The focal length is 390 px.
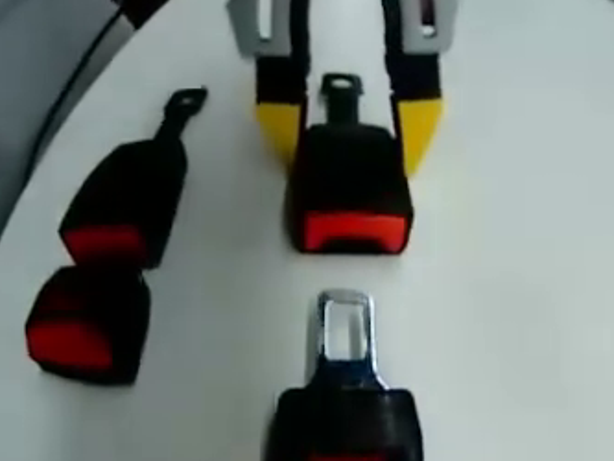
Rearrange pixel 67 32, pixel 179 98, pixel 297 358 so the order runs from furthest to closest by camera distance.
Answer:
pixel 67 32 > pixel 179 98 > pixel 297 358

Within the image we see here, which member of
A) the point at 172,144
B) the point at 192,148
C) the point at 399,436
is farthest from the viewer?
the point at 192,148

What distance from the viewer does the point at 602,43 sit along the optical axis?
458 millimetres

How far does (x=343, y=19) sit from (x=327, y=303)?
1.107 feet

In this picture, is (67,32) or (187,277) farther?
(67,32)

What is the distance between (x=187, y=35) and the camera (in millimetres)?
361

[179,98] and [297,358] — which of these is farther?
[179,98]

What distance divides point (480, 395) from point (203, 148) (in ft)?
0.67

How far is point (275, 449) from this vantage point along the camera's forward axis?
0.368 feet

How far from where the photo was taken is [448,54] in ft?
1.07

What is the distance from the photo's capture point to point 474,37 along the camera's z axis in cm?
36.5

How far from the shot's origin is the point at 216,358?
5.96 inches

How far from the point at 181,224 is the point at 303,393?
4.49 inches

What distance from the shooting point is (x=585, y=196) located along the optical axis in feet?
0.70

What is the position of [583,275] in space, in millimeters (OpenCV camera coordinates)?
(151, 18, 174)

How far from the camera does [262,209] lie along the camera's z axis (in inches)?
7.91

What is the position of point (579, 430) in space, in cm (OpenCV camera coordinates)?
(12.1, 8.3, 12.3)

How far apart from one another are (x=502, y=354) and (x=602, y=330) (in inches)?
2.59

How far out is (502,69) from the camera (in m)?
0.32

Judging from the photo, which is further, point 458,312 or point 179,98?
point 179,98

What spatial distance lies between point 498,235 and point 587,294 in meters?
0.06

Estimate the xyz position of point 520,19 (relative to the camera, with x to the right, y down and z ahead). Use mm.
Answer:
(295, -325, 445)

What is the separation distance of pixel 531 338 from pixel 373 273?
0.08 meters
